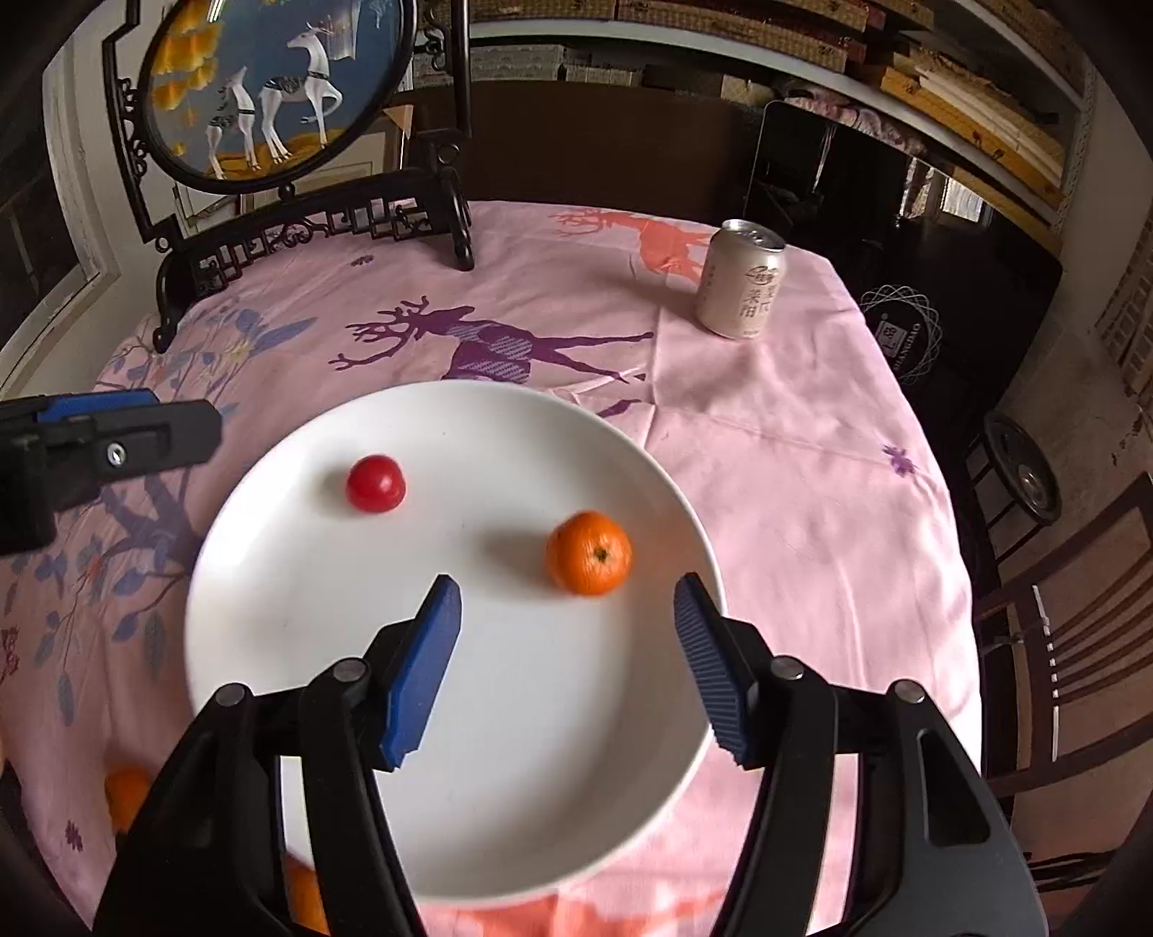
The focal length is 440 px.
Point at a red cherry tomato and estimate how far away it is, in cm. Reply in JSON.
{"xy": [375, 483], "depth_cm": 20.4}
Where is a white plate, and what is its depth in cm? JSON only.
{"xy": [505, 757], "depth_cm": 15.7}
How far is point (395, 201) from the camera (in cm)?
39.2
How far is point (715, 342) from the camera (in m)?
0.335
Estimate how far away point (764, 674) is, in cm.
7.2
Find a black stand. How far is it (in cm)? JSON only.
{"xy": [318, 217], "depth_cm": 36.7}
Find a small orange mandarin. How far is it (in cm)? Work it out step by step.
Pixel: (589, 553)
Opposite edges: (566, 520), (611, 592)
Size in the image = sqrt((611 - 566)^2 + (592 - 520)^2) = 85 px
True size ≈ 3.8 cm
Depth = focal length * true size / size in the image = 440 * 3.8 / 85 = 19.7 cm
